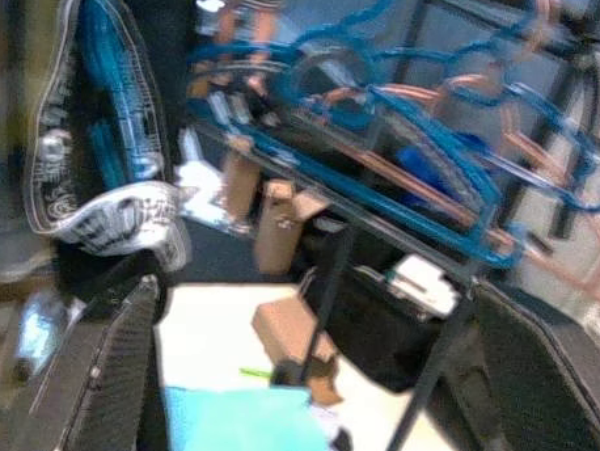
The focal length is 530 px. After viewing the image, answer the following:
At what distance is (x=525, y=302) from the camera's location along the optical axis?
9.8 cm

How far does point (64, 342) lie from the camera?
82mm

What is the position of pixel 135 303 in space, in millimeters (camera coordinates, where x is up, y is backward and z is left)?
(-15, -99, 31)

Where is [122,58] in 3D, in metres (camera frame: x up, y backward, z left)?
(0.126, -0.390, 0.134)

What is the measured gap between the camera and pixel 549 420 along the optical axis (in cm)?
8.3

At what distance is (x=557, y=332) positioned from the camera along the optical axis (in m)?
0.088

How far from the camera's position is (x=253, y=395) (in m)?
0.956

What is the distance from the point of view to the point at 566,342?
85 mm

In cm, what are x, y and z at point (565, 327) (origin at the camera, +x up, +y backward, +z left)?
(-1.7, -8.9, -4.4)

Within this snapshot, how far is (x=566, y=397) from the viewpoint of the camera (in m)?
0.079

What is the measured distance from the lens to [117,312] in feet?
0.302

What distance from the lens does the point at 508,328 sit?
0.096 m
